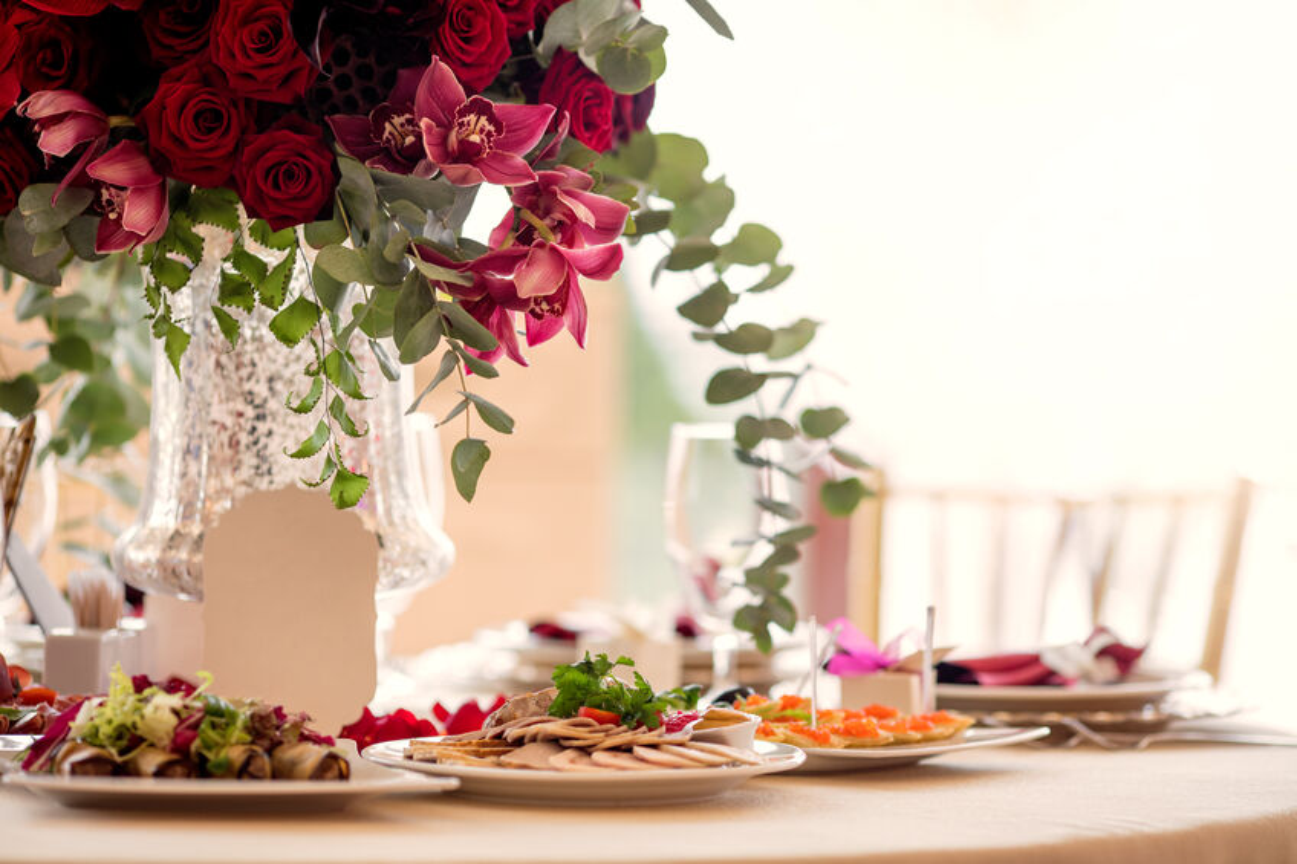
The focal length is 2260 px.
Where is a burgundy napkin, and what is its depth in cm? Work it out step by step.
Pixel: (1037, 664)
Edge pixels: (936, 678), (1143, 650)
Apparent span = √((1143 - 936)² + (678 - 650)²) = 209 px
True span ≈ 17.3 cm
Distance = focal length · true span / apparent span = 2260 · 17.3 / 209 = 187.1 cm
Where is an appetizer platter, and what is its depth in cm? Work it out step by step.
Pixel: (597, 743)
Edge pixels: (364, 753), (793, 747)
Apparent span = √((793 - 364)² + (753 - 747)²) = 429 px
True span ≈ 25.2 cm
Distance = focal length · true span / apparent span = 2260 · 25.2 / 429 = 132.8 cm
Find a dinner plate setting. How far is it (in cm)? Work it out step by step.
Pixel: (592, 782)
Edge pixels: (363, 754), (797, 766)
Apparent span = √((797 - 363)² + (766 - 754)²) = 434 px
True span ≈ 24.9 cm
Distance = focal length · true span / apparent span = 2260 · 24.9 / 434 = 129.7 cm
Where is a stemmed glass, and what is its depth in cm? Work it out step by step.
Pixel: (716, 531)
Edge pixels: (713, 424), (722, 687)
Apparent span = √((722 - 713)² + (687 - 424)²) = 263 px
True span ≈ 22.8 cm
Distance = focal length · true span / apparent span = 2260 · 22.8 / 263 = 195.9 cm
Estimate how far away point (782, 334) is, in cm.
173.8
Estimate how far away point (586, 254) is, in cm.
139.4
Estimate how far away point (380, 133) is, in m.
1.413
